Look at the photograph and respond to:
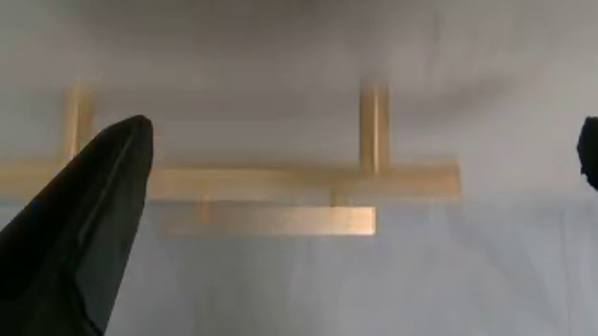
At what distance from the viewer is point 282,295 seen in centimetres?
59.2

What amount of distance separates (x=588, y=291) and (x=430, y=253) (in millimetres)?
166

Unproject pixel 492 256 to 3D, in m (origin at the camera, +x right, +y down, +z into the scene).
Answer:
(0.201, 0.092, 0.584)

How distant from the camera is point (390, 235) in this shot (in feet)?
1.94

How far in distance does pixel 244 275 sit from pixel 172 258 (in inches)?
3.01

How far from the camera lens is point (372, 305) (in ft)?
1.92

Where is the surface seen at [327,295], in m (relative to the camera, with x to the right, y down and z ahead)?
(0.030, 0.130, 0.589)

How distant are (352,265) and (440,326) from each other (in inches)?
4.27

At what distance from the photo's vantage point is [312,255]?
1.953 ft

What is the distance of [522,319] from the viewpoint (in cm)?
57.4

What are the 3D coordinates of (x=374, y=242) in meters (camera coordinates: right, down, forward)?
(0.079, 0.077, 0.593)

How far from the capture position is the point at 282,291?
1.943 feet

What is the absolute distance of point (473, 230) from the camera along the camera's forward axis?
0.59m

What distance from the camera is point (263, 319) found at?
1.935 feet

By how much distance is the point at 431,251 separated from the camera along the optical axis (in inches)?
23.18
